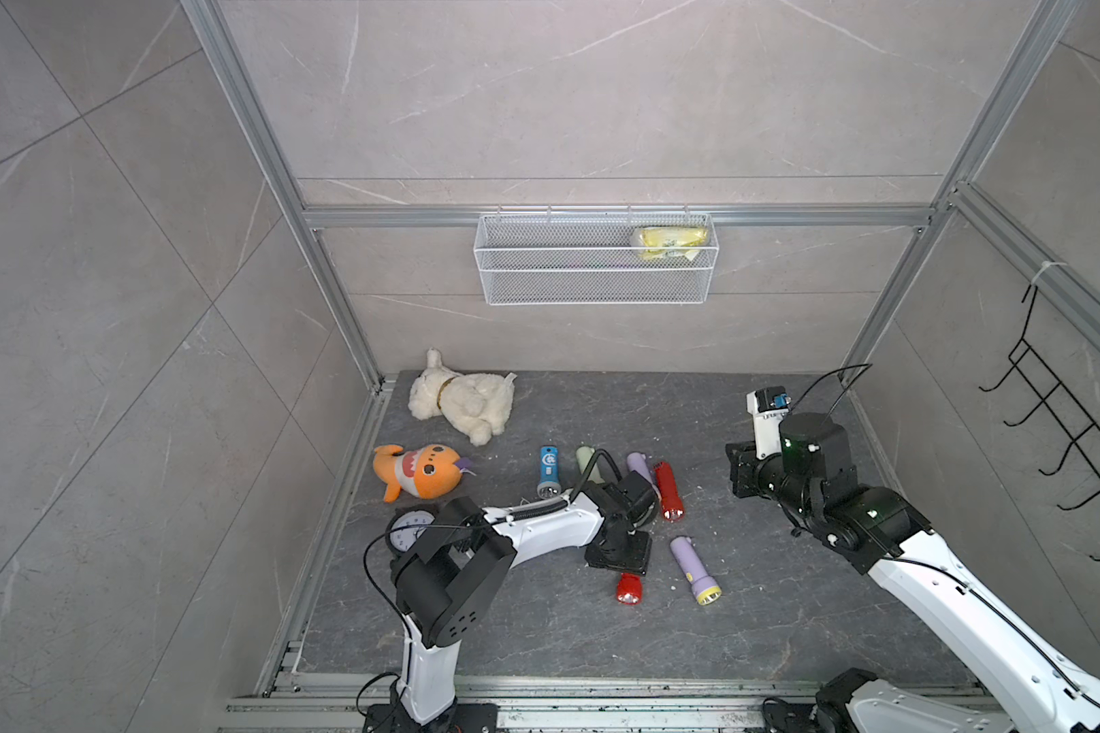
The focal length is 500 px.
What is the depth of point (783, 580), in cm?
90.7
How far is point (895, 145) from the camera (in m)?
0.849
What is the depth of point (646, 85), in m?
0.784
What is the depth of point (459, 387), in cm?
107.5
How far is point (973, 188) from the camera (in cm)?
86.4
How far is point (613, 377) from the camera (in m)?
1.226
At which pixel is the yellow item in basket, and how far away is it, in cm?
(664, 241), 86.1 cm
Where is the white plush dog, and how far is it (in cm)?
(480, 405), 104.4 cm
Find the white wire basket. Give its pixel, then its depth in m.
(630, 258), 0.918 m
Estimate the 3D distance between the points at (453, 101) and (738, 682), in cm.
105.3
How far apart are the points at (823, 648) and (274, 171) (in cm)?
124.1
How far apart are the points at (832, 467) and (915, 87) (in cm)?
67.8
